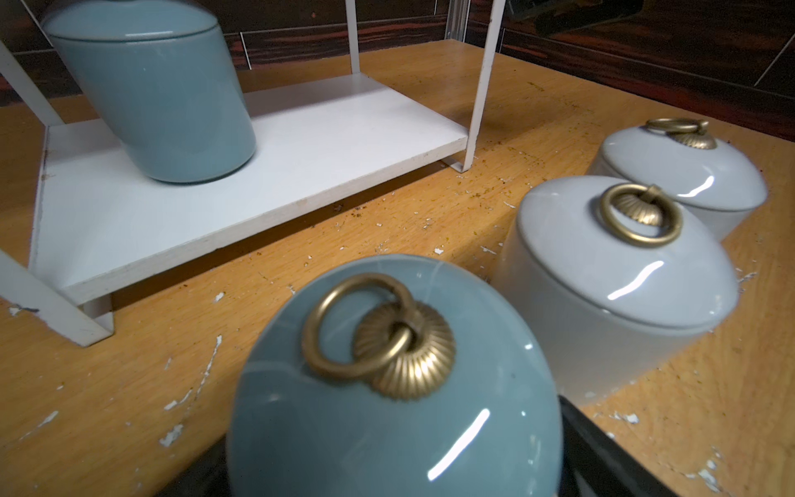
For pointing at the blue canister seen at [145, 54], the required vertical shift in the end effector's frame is up.
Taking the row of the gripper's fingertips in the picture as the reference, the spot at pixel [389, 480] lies below it.
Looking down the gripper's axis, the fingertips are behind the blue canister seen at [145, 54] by 9.5 centimeters.
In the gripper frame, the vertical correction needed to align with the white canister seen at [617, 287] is 4.0 centimeters up.
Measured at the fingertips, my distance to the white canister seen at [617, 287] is 7.6 centimeters.
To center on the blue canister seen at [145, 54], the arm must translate left.
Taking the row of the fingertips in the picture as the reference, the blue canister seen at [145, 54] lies above it.
